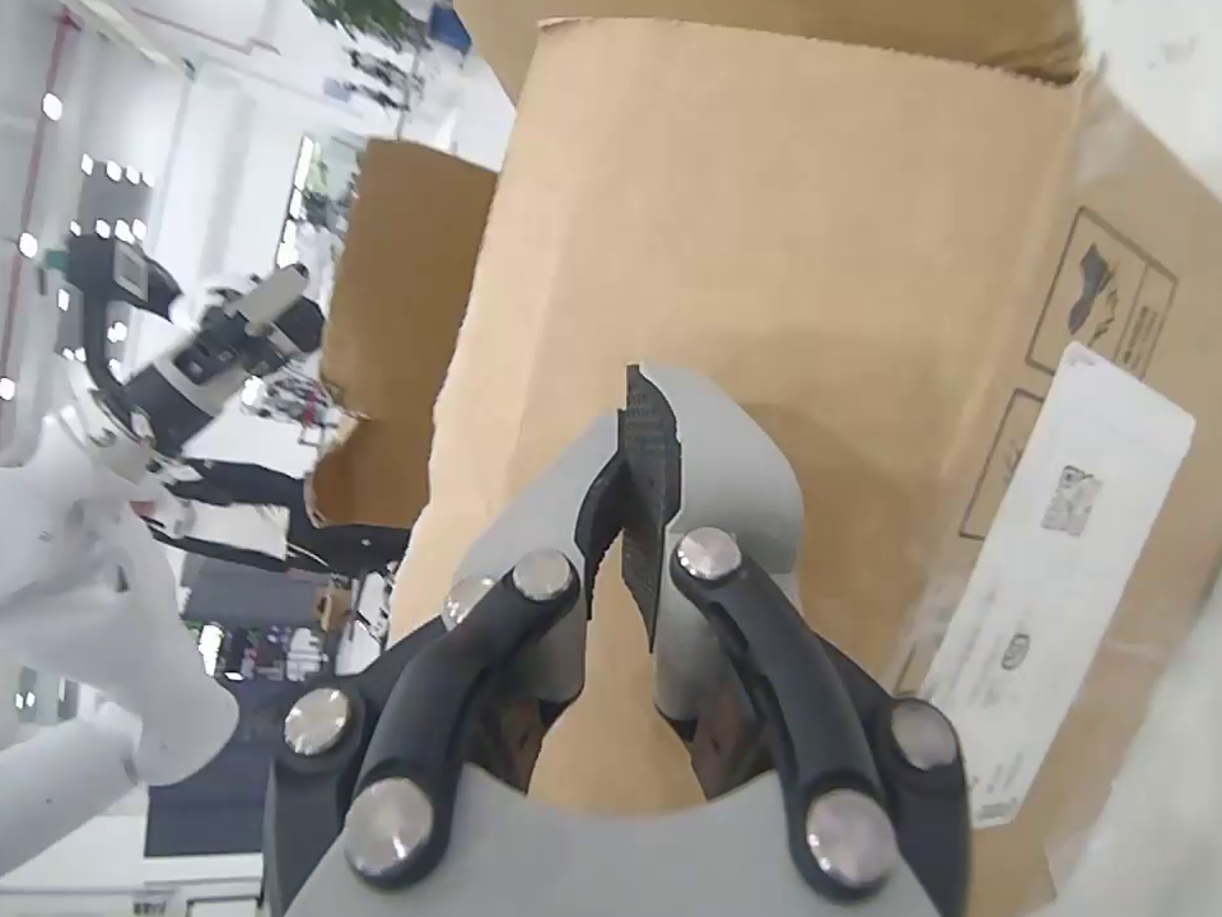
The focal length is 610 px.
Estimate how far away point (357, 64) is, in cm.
561.6
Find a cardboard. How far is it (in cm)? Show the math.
Position in the image: (421, 205)
Opposite edges: (352, 522), (432, 149)
Size in pixels = sqrt((432 - 352)^2 + (522 - 149)^2) = 381 px
True size ≈ 21.9 cm
Depth = focal length * true size / size in pixels = 610 * 21.9 / 381 = 35.1 cm
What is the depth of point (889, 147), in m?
0.125
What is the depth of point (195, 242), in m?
6.147
